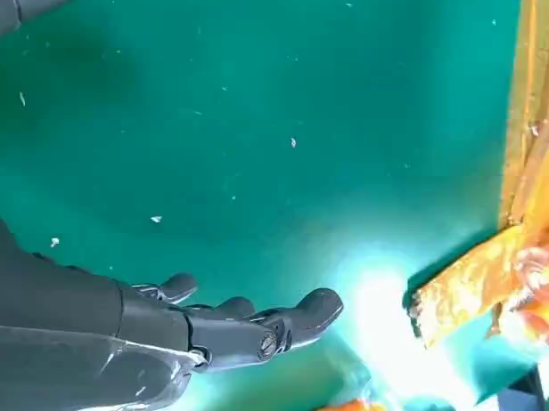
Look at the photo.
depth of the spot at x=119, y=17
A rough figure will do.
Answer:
Approximately 15 cm.
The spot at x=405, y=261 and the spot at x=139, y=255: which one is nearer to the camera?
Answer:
The spot at x=139, y=255.
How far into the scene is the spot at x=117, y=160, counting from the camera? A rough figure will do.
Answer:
Approximately 18 cm.
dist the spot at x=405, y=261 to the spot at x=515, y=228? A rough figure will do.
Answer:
Approximately 13 cm.
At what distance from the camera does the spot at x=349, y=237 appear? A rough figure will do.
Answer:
Approximately 29 cm.
